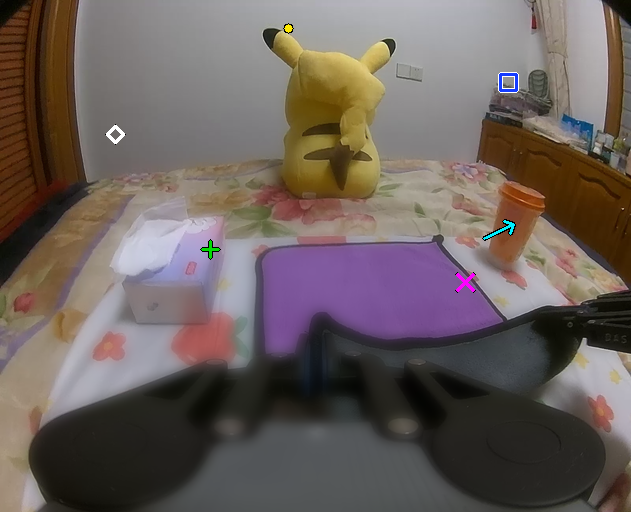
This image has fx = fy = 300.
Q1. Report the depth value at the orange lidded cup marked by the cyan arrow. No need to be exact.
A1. 37 cm

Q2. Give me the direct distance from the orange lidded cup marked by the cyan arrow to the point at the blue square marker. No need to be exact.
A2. 190 cm

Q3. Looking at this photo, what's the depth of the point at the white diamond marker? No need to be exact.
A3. 125 cm

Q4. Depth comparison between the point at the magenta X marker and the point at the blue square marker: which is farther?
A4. the point at the blue square marker

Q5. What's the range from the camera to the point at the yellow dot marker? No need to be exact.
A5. 114 cm

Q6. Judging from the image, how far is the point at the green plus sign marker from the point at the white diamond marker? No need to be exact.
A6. 160 cm

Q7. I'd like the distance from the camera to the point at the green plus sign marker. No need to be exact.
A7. 31 cm

